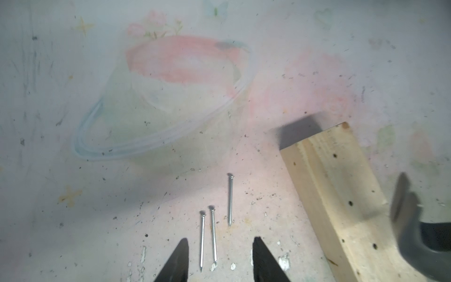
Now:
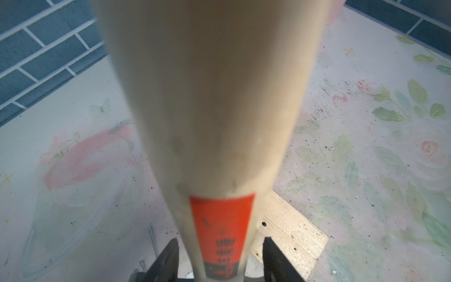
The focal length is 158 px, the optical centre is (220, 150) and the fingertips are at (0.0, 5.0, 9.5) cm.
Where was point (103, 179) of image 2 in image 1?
[194, 94]
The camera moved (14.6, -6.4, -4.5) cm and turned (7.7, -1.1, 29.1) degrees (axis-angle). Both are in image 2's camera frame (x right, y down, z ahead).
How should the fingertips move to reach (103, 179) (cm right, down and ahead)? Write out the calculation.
Match in image 1: (194, 94)
Lens distortion: small
With the camera's turn undone = (194, 94) rotated by (-7.7, 1.1, -29.1) degrees = (180, 134)
Disparity in x = 180 - 103 = 77 px
Pixels from centre = 180 - 220 = -40 px
Depth = (focal length * move right - pixels from centre * move ahead) / disparity = (158 * 14.6 - (-40) * (-4.5)) / 77 = (2306.8 - 180) / 77 = 2126.8 / 77 = 27.6 cm
Right of the camera: about -20.5 cm
Down from the camera: about 4.6 cm
Offset = (right, down, depth) - fingertips = (-20.5, 4.6, 27.6) - (0.0, 5.0, 9.5) = (-20.5, -0.4, 18.1) cm
Between the fingers? no
